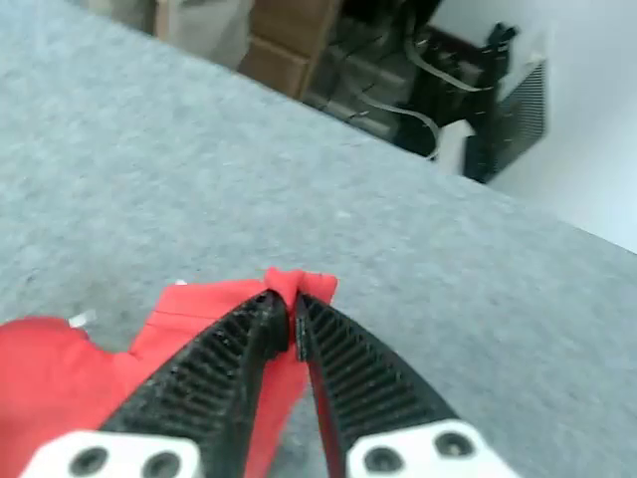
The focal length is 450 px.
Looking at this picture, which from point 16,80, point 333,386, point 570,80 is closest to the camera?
point 333,386

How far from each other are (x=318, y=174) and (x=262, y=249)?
0.098m

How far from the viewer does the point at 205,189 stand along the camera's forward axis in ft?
1.358

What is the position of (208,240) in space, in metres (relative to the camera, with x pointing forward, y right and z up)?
(0.395, -0.091, -0.007)

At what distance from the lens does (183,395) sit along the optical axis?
0.303ft

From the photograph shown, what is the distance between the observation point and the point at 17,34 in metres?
0.439

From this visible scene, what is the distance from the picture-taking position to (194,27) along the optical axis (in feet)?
2.149

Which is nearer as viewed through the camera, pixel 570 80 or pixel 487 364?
pixel 487 364

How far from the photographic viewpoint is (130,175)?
0.405m

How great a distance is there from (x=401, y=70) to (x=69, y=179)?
121.7 centimetres

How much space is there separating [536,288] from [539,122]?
1.593 feet

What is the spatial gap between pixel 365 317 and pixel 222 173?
0.612 ft

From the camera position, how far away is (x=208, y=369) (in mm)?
99

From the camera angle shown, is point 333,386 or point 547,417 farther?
point 547,417

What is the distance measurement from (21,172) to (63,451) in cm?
38.4

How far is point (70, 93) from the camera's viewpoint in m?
0.425

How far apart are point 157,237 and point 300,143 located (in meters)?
0.167

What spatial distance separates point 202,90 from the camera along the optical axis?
457 mm

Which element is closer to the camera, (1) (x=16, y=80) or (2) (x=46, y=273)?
(2) (x=46, y=273)

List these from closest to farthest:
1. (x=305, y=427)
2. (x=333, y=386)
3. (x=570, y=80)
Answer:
1. (x=333, y=386)
2. (x=305, y=427)
3. (x=570, y=80)

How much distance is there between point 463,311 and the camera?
1.378 feet

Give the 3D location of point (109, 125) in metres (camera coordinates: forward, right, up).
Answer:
(0.420, -0.187, 0.099)

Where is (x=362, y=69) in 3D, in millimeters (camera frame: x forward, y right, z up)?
(1402, 156, 506)
